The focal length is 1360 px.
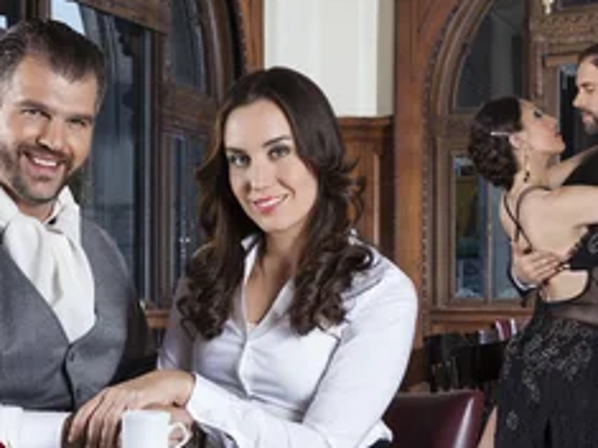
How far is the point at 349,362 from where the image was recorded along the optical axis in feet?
6.88

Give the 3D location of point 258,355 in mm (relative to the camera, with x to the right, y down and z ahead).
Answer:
(-66, 214, 2219)

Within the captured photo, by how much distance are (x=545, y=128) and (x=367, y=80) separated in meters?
7.26

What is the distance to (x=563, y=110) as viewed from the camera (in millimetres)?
10635

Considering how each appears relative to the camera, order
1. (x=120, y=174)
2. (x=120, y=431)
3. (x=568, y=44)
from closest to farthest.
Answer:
1. (x=120, y=431)
2. (x=120, y=174)
3. (x=568, y=44)

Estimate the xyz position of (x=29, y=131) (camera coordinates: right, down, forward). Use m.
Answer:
(-0.43, -0.15, 2.17)

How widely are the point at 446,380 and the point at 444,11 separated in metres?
6.12

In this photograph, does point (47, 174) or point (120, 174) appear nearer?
point (47, 174)

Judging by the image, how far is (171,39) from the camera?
939cm

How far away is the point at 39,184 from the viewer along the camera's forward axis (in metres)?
2.17

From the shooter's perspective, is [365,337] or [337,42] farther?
[337,42]

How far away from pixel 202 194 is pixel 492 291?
8.40 meters

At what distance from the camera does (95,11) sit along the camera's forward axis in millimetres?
8293

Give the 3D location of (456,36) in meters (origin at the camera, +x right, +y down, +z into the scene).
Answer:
(1.19, -1.42, 10.68)

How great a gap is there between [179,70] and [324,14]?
185cm

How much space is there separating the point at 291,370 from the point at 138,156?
6.83m

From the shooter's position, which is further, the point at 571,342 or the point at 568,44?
the point at 568,44

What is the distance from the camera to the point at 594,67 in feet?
12.1

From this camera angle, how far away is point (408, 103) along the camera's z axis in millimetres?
10731

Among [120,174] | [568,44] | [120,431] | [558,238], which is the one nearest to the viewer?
[120,431]

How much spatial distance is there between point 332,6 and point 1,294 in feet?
29.8

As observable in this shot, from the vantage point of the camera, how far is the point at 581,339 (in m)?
3.55

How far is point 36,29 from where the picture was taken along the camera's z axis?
220 centimetres
